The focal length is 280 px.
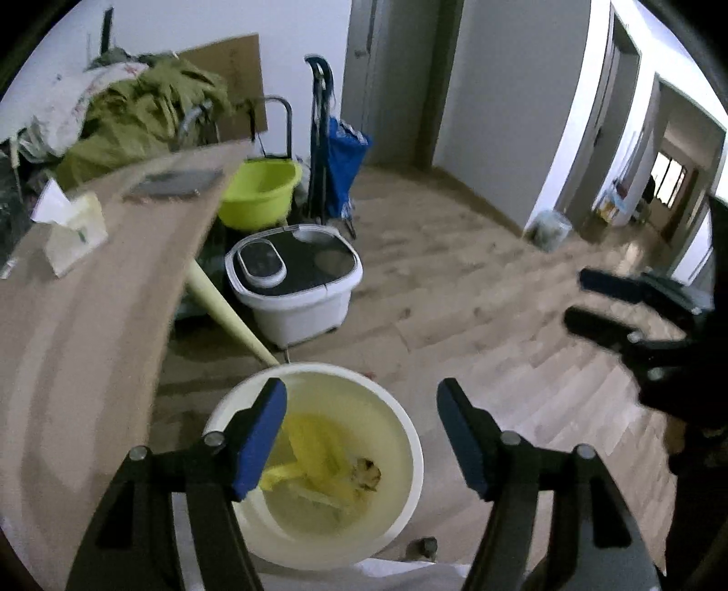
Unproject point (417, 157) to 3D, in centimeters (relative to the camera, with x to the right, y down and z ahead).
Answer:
(56.0, -147.0, 238.3)

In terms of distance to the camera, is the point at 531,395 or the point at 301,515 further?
the point at 531,395

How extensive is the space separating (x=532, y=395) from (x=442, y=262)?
81.9 centimetres

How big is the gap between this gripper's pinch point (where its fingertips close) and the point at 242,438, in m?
0.07

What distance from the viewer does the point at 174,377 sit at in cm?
86.1

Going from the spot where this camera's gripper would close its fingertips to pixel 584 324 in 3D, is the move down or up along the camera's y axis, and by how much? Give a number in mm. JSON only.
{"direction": "up", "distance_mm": 26}

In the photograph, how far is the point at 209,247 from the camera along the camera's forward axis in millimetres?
1162

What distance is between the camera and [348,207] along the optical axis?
1306 millimetres

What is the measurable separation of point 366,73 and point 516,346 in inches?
86.34

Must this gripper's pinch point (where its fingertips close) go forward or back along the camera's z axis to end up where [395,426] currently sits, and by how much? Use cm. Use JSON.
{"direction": "forward", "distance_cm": 16.2}

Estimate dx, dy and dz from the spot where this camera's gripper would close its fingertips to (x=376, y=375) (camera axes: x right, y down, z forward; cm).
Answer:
(5.8, 19.8, 83.4)

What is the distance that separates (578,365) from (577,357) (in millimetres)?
54

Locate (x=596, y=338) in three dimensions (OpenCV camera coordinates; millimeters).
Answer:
(136, 17, 117)

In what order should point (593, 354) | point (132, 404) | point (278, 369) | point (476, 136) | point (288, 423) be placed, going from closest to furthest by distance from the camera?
point (132, 404), point (278, 369), point (288, 423), point (593, 354), point (476, 136)

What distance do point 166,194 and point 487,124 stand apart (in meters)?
2.20

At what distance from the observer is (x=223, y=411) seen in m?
0.27

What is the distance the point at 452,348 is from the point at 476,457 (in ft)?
3.48

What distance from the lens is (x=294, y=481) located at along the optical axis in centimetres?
35.3

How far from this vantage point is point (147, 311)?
0.594 feet

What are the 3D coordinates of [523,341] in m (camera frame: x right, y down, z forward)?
(0.756, 0.148, 1.130)

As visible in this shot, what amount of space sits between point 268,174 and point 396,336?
89.2 centimetres

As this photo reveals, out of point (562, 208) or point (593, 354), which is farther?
point (562, 208)

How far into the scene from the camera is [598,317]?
4.53 inches

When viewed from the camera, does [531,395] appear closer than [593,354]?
Yes

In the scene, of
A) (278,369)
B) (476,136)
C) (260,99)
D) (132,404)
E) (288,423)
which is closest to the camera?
(132,404)

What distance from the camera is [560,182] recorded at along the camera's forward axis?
1459 mm

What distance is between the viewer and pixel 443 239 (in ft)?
5.20
